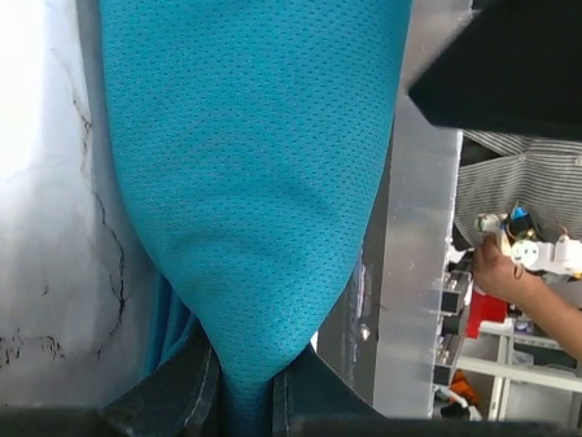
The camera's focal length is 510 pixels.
> Does the camera see the spot at pixel (171, 129) from a shorter distance than the spot at pixel (423, 346)?
yes
> Depth to the spot at pixel (197, 136), please. Answer in cm. Reply in plain English.
Estimated at 10.1cm.
> Compute the depth difference, the spot at pixel (123, 232) minus the spot at pixel (27, 70). Answer in cm. Reply in plain English.
by 2.8cm
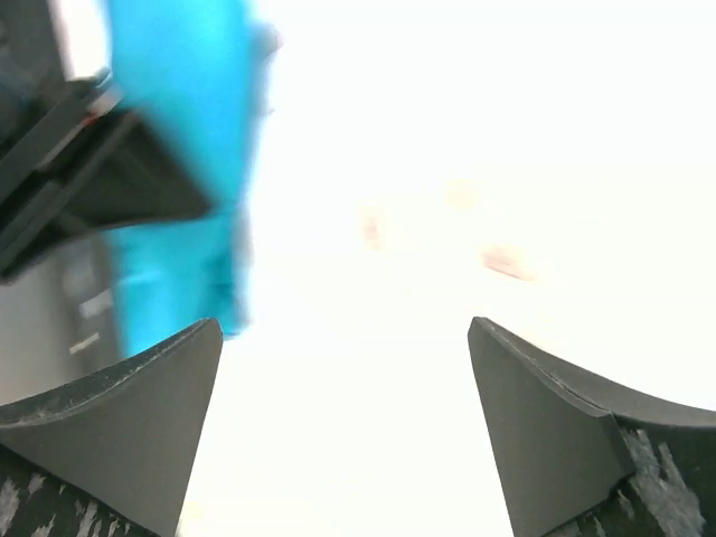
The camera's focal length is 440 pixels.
> Does the camera see the spot at pixel (623, 470) from a shorter distance than the spot at pixel (469, 17)?
yes
> Depth to the spot at pixel (556, 434), please. Answer in cm. Reply in plain English.
Estimated at 8.4cm.
> Compute the depth difference, the spot at pixel (19, 344) minus the spot at pixel (472, 219). Answer in cm. Reply in plain English.
by 27.0cm
